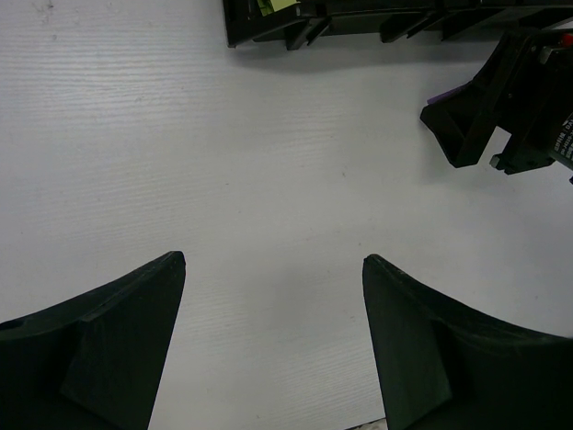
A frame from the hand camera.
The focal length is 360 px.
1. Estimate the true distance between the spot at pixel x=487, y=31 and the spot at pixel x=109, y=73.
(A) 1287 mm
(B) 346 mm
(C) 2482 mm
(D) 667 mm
(B) 346 mm
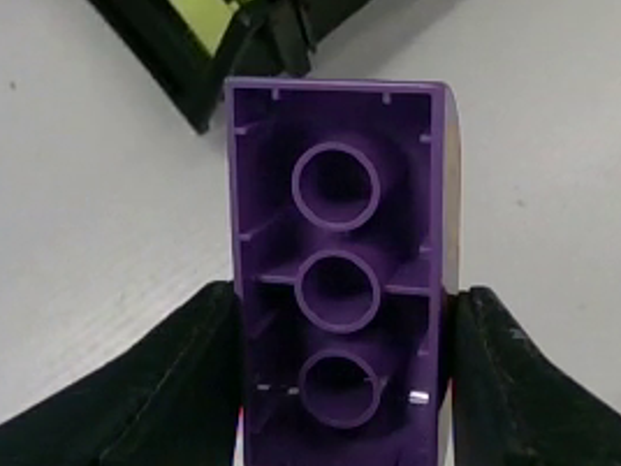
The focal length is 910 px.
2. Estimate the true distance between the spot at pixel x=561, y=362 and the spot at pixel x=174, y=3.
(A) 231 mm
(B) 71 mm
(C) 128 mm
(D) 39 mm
(A) 231 mm
